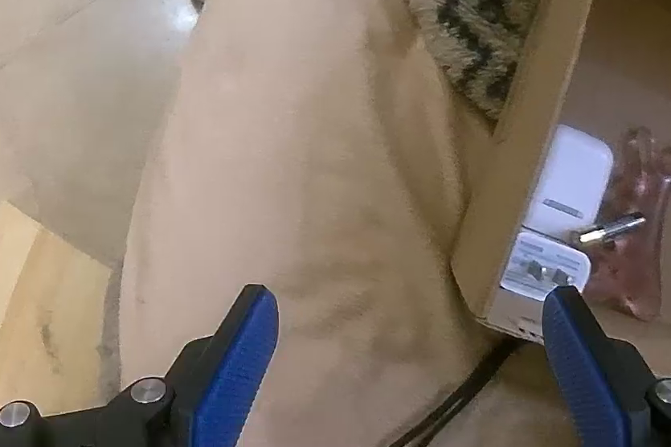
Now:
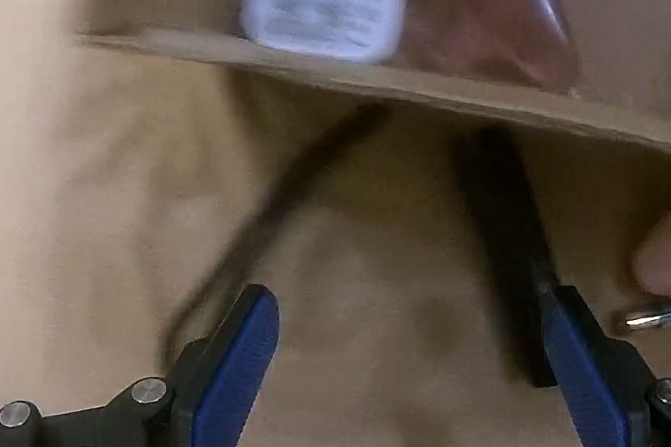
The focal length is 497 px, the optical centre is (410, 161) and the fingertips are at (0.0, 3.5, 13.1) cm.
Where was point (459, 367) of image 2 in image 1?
out of view
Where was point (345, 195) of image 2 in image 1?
[515, 377]
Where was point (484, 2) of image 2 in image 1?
[618, 264]
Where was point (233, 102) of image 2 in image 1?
[447, 302]
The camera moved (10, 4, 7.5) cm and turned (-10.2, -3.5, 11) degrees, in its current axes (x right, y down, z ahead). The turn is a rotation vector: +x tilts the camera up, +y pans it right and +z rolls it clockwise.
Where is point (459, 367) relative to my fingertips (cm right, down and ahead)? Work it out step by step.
Match in image 1: out of view, so can't triangulate
Depth ≈ 14.8 cm
Right of the camera ≈ 1.6 cm
Down from the camera ≈ 6.5 cm
From the fingertips = (right, down, depth) - fingertips = (1.6, 6.5, 14.8) - (0.0, 3.5, 13.1) = (1.6, 3.0, 1.7) cm
Between the fingers? no
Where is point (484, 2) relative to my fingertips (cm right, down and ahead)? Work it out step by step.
Match in image 1: (618, 264)
Lens distortion: too large to triangulate
Depth ≈ 16.1 cm
Right of the camera ≈ 2.5 cm
Down from the camera ≈ -5.4 cm
From the fingertips = (right, down, depth) - fingertips = (2.5, -5.4, 16.1) - (0.0, 3.5, 13.1) = (2.5, -8.9, 3.0) cm
Between the fingers? no
